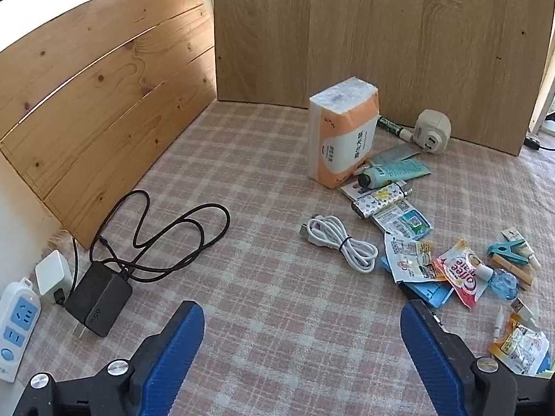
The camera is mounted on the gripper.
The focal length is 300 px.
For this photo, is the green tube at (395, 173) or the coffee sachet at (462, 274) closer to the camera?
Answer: Going with the coffee sachet.
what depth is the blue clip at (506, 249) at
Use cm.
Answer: Maybe 28.2 centimetres.
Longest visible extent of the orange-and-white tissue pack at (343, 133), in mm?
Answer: Estimated 116 millimetres.
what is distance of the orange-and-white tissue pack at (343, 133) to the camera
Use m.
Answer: About 0.295 metres.
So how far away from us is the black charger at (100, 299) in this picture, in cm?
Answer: Roughly 22.9 centimetres.
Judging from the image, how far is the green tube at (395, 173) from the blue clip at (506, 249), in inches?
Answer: Roughly 6.4 inches in a straight line.
